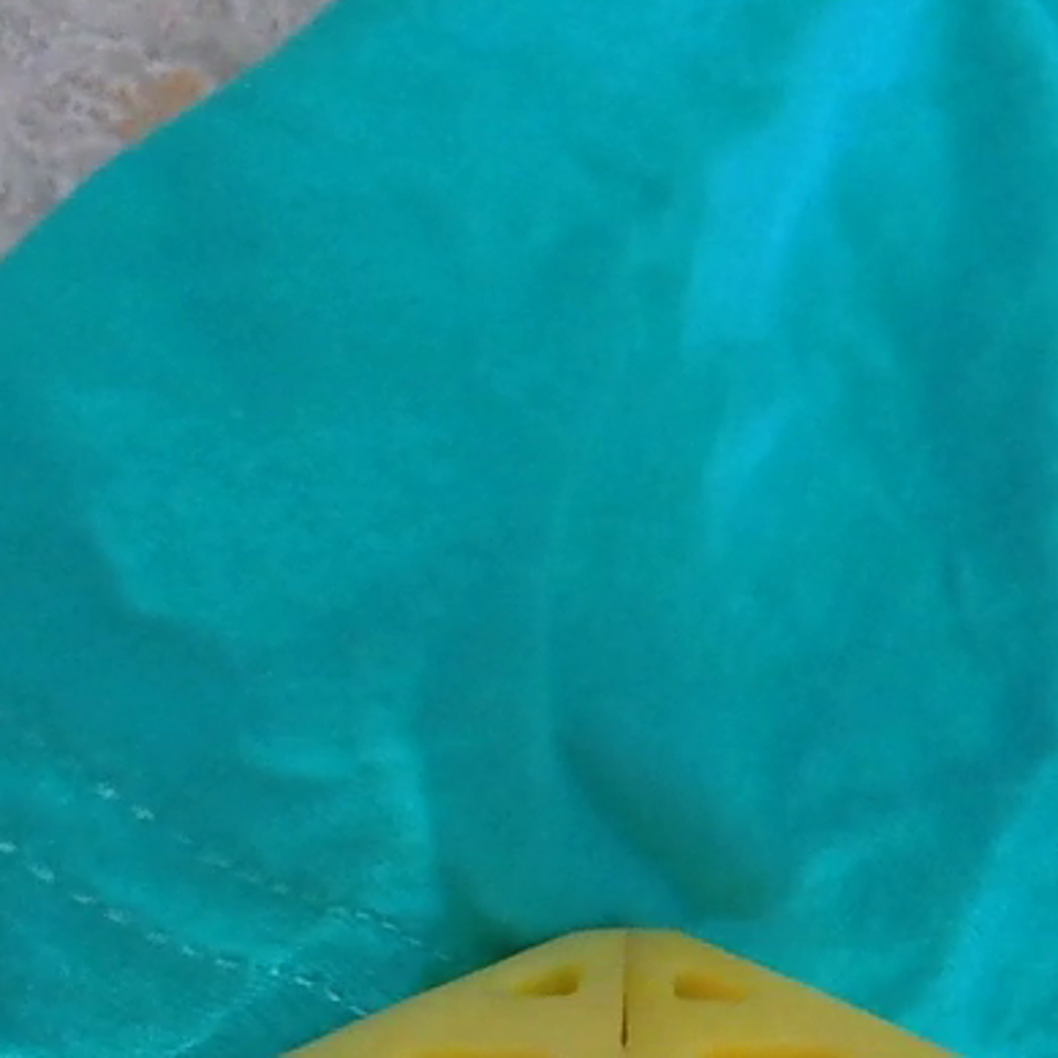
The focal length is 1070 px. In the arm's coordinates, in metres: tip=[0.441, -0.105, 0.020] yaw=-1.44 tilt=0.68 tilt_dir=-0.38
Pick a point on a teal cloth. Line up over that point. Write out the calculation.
Teal cloth: at (765, 447)
Spot straight below the gripper: (621, 993)
Error right in the picture ≈ 0.014 m
Error up in the picture ≈ 0.050 m
Picture right, in the arm's axes = (cos(yaw), sin(yaw)) = (cos(-1.44), sin(-1.44)) = (0.130, -0.991)
Picture up, in the arm's axes = (-sin(yaw), cos(yaw)) = (0.991, 0.130)
Move = error right × picture right + error up × picture up = 0.014 × (0.130, -0.991) + 0.050 × (0.991, 0.130) = (0.051, -0.007) m
Target = tip + move = (0.441, -0.105) + (0.051, -0.007) = (0.492, -0.112) m
Length of the move = √(0.051² + (-0.007)²) = 0.051 m
Lined up to begin with (within 0.02 m)? 0.051 ≥ 0.02, so no
